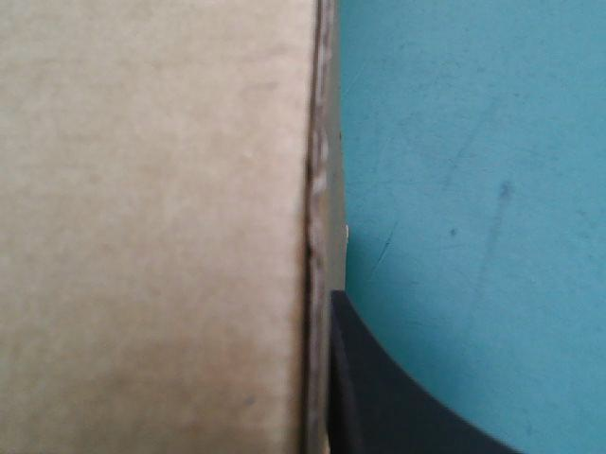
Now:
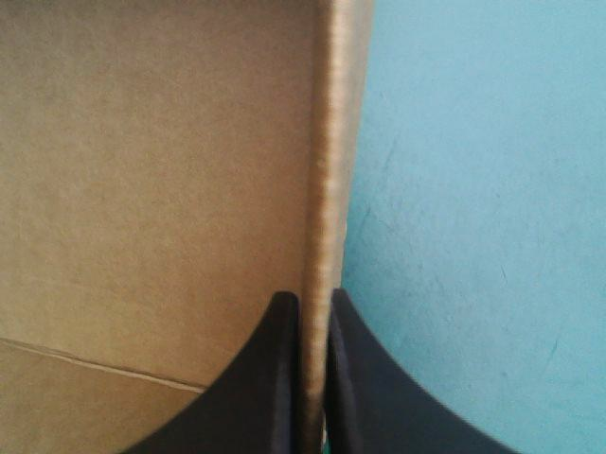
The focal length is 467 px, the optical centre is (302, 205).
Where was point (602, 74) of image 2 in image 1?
out of view
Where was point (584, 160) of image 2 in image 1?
[443, 39]
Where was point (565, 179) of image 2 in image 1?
[421, 60]
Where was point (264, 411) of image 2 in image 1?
on the gripper
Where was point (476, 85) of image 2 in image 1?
out of view
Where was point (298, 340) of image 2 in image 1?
on the gripper
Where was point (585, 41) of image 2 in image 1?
out of view
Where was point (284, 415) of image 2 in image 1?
on the gripper
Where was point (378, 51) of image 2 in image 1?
out of view
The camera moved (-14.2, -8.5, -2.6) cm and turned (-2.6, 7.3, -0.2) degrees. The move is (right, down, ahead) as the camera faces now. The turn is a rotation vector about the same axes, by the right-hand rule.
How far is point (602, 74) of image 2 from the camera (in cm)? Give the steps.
Match in image 1: out of view, so can't triangulate
Depth by eye: about 33.4 cm
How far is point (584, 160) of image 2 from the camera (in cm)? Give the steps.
Match in image 1: (443, 39)
Lens distortion: small
With the camera's turn undone = (443, 39) rotated by (2.6, -7.3, 0.2) degrees = (383, 20)
Disparity in x = 383 - 584 = -201 px
Pixels from centre = 383 - 302 = 81 px
Depth = (focal length * move right - pixels from centre * move ahead) / disparity = (467 * (-14.2) - 81 * (-2.6)) / (-201) = (-6631.4 - (-210.6)) / (-201) = -6420.8 / (-201) = 31.9 cm
